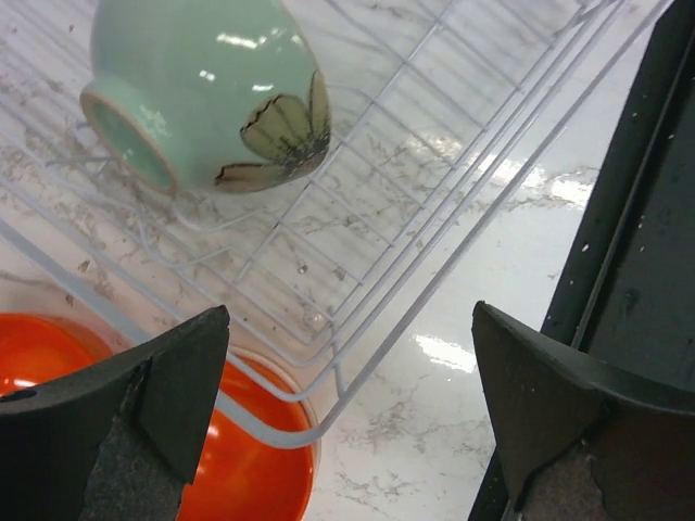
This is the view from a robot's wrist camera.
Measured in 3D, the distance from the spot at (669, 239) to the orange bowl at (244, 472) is 0.31 meters.
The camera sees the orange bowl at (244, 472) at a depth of 0.25 meters.
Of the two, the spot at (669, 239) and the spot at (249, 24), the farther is the spot at (669, 239).
